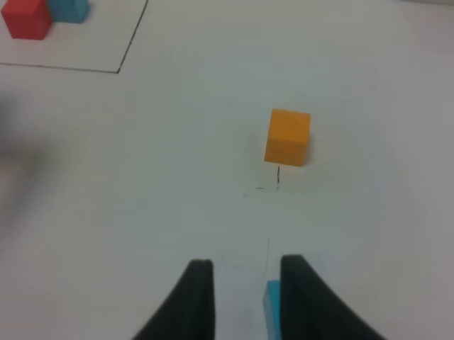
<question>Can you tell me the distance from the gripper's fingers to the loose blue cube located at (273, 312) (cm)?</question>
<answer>The fingertips are 22.1 centimetres from the loose blue cube located at (273, 312).</answer>
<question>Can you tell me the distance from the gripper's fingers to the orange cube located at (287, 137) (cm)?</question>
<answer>The fingertips are 31.4 centimetres from the orange cube located at (287, 137).</answer>
